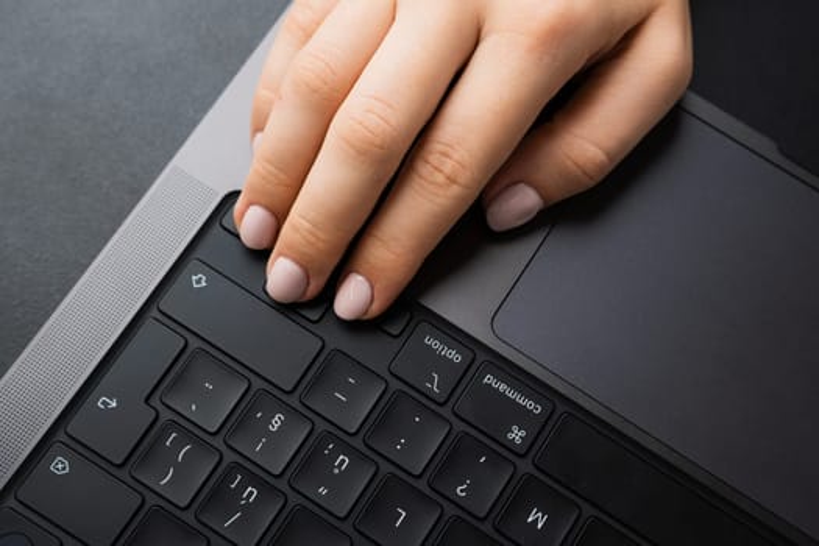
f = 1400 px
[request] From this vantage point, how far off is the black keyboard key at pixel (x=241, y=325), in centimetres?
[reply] 34.3 cm
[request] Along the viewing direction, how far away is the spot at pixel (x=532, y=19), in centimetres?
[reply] 34.4 cm
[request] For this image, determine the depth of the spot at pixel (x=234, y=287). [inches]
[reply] 13.6 in
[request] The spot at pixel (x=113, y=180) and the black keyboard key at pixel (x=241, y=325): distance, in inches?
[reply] 3.6 in
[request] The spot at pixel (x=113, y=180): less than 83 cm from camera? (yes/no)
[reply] Yes
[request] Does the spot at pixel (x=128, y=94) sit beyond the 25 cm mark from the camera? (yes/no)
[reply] Yes
